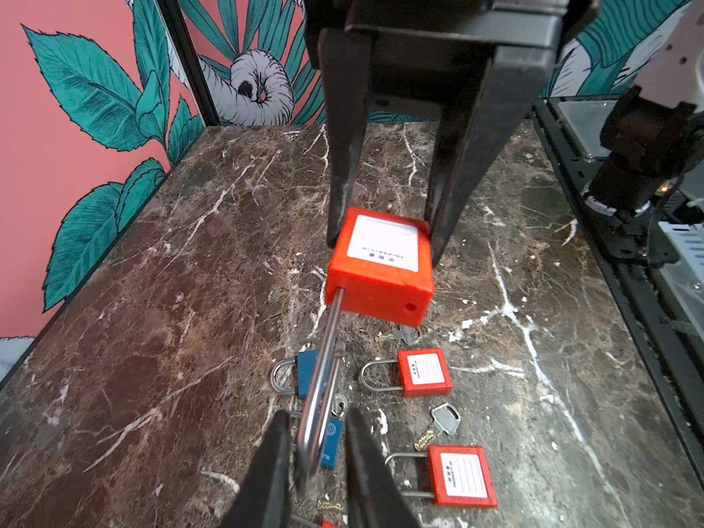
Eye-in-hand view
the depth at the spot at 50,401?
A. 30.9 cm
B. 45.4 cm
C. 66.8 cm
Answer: A.
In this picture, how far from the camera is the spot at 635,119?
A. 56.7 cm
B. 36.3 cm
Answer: B.
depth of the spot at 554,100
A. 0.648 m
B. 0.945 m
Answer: A.
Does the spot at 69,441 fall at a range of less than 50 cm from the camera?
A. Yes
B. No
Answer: A.
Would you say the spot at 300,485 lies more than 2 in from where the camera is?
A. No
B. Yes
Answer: B.
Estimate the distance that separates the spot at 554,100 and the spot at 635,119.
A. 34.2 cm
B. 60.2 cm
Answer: A.
